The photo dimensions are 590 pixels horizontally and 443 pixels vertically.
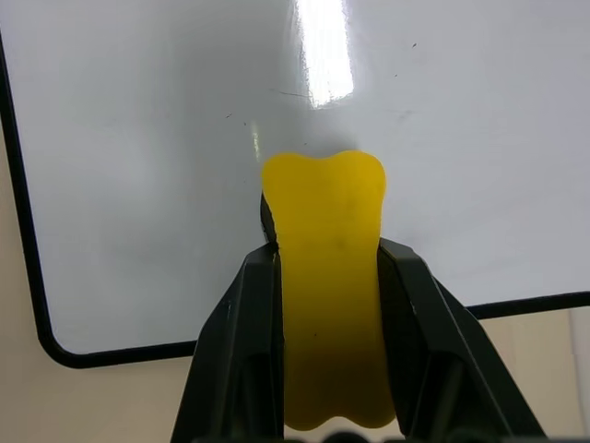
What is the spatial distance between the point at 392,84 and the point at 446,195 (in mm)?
39

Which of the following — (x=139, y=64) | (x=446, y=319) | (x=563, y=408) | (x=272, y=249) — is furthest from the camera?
(x=563, y=408)

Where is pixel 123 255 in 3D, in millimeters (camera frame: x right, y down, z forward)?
(-53, 10, 115)

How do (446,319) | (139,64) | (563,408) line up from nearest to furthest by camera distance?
1. (446,319)
2. (139,64)
3. (563,408)

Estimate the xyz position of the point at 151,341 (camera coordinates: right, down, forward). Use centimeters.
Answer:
(-4.5, 3.9, 11.8)

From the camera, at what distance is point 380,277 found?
0.085 metres

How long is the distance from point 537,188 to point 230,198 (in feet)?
0.319

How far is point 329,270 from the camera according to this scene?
0.274 ft

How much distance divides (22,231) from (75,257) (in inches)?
0.74

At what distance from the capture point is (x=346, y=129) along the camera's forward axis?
0.373 ft

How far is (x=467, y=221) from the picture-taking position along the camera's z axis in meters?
0.115

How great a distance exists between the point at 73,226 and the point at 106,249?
13 mm

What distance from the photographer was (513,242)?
0.377 feet

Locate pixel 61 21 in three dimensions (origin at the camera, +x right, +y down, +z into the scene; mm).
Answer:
(-70, -61, 109)

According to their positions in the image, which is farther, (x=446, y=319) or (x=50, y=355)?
(x=50, y=355)

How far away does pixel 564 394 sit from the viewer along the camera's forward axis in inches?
5.39

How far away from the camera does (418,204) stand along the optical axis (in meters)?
0.115

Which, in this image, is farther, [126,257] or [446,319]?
[126,257]

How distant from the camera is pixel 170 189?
11.4cm

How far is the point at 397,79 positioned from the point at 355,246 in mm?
60

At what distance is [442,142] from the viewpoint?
0.372 ft

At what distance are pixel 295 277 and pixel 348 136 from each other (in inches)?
2.07

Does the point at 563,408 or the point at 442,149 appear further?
the point at 563,408
